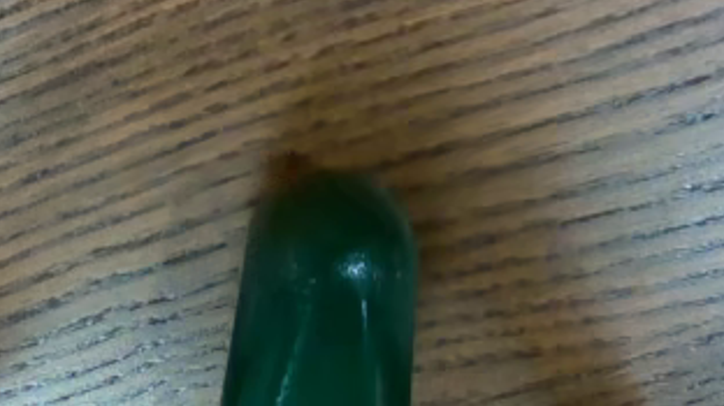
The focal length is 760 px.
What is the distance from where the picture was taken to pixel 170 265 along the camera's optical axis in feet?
0.276

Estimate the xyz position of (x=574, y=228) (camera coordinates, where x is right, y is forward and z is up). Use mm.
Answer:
(23, 88, -3)

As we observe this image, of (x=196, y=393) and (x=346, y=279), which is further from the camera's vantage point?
(x=196, y=393)

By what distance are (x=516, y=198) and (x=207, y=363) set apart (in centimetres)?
4.1

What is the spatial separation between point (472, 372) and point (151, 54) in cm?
5.4

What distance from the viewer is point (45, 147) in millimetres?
77

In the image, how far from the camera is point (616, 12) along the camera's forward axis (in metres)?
0.078

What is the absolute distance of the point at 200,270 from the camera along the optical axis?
85mm

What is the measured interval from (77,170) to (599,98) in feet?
0.182

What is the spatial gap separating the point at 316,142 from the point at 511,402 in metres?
0.042

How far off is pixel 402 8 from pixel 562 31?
16 mm

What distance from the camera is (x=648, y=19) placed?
0.079m

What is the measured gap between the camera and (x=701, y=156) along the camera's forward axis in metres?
0.086

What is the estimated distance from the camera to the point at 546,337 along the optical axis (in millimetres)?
94

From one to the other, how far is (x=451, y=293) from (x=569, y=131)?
0.022 m

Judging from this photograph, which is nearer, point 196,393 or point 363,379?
point 363,379

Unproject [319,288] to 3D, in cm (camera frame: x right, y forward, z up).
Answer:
(-0.4, 6.8, -0.8)

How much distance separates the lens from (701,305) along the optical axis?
0.308 feet

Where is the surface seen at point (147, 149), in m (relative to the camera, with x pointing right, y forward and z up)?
(-0.023, 0.079, 0.006)

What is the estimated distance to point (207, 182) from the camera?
81 millimetres
